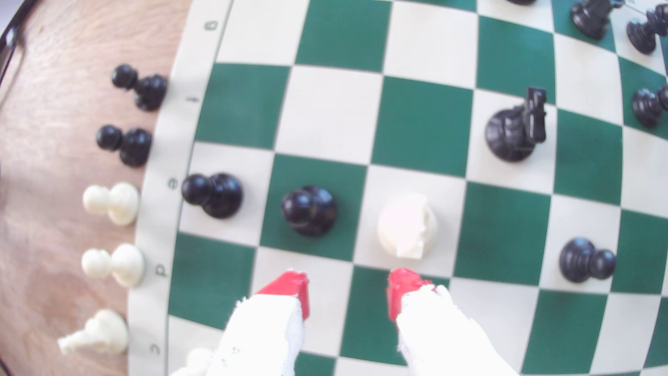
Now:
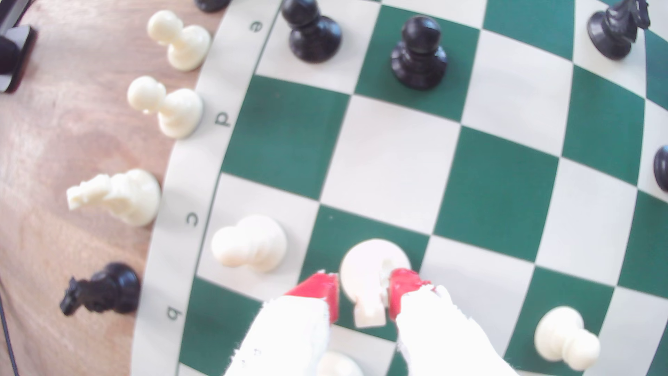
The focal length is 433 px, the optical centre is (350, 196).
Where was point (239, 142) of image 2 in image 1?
[177, 291]
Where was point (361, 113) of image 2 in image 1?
[267, 263]
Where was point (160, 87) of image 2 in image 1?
[105, 255]
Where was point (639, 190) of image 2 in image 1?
[541, 290]
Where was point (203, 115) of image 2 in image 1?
[145, 267]
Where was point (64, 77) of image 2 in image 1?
[30, 217]
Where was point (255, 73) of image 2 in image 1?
[178, 230]
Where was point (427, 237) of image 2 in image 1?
[334, 359]
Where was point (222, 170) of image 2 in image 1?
[169, 313]
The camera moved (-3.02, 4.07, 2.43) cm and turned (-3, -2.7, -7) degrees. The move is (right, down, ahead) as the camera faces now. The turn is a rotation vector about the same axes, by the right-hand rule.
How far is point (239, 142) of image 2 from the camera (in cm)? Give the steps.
Match in image 1: (177, 291)
Lens distortion: too large to triangulate
Estimated depth ≈ 14.4 cm
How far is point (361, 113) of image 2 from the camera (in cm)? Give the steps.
Match in image 1: (267, 263)
Lens distortion: small
Without the rotation = (267, 263) rotated by (3, 2.7, 7) degrees = (282, 230)
Shift in y = 230 - 113 = 117 px
Pixels from centre = 230 - 196 = 34 px
Depth = (focal length × move down - pixels from centre × move ahead) / shift = (433 × 4.07 - 34 × 2.43) / 117 = (1762.31 - 82.62) / 117 = 1679.69 / 117 = 14.4 cm
